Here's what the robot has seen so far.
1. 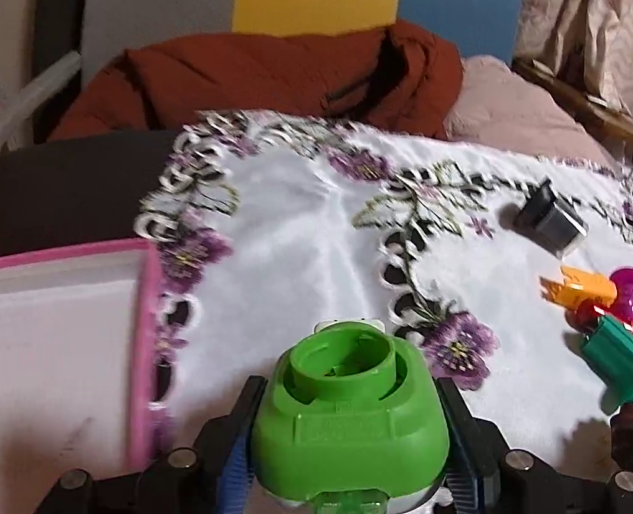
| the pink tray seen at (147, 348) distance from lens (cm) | 18.2 |
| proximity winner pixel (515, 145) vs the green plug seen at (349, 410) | green plug seen at (349, 410) |
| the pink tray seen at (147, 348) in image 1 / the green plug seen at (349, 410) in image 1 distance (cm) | 14.0 |
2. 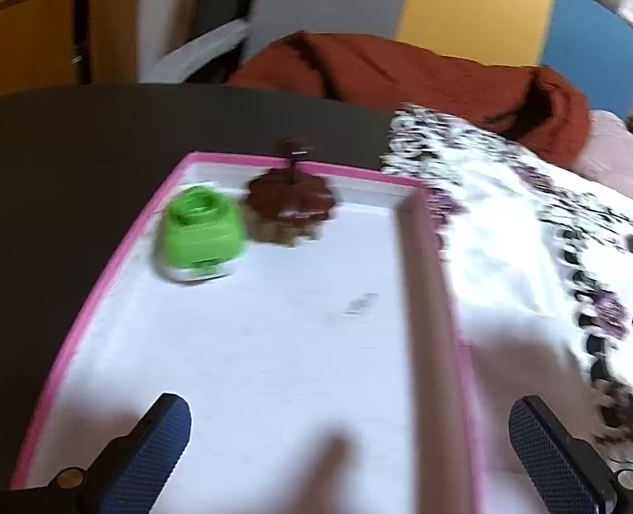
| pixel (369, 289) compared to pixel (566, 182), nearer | pixel (369, 289) |
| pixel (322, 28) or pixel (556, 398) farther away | pixel (322, 28) |
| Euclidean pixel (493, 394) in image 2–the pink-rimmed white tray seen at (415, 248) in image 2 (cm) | 11.5 |
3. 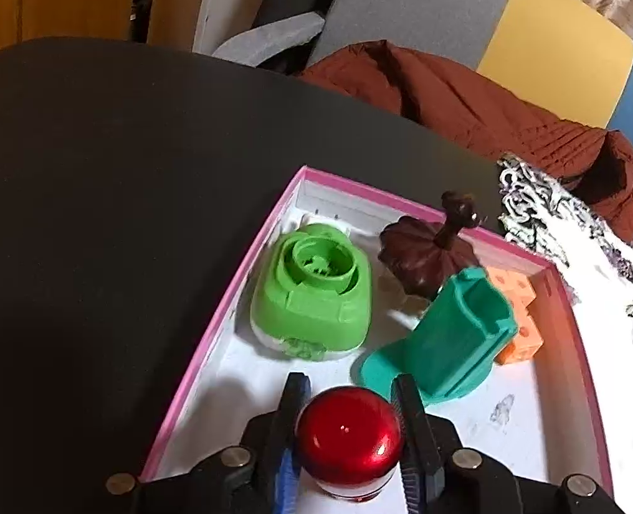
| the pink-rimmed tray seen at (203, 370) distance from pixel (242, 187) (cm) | 14.3 |
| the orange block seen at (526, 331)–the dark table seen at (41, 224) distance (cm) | 29.1 |
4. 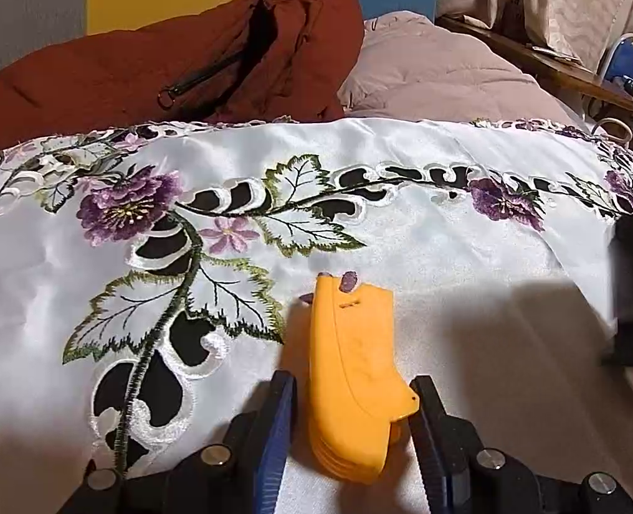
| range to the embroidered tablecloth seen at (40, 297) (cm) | 14.0 |
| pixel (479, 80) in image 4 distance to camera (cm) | 45.5 |
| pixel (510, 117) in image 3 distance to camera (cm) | 65.8 |
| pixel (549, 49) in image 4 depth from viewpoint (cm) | 83.5 |
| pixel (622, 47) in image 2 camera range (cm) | 72.7 |
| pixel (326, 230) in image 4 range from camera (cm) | 18.9 |
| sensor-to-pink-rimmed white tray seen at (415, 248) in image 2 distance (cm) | 26.4 |
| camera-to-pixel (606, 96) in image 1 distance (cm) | 94.4 |
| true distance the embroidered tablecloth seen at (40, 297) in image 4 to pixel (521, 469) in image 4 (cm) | 18.9 |
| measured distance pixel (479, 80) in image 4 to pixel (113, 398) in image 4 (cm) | 53.7 |
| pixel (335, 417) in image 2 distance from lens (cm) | 17.5 |
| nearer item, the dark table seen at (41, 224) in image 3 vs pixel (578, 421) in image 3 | pixel (578, 421) in image 3 |
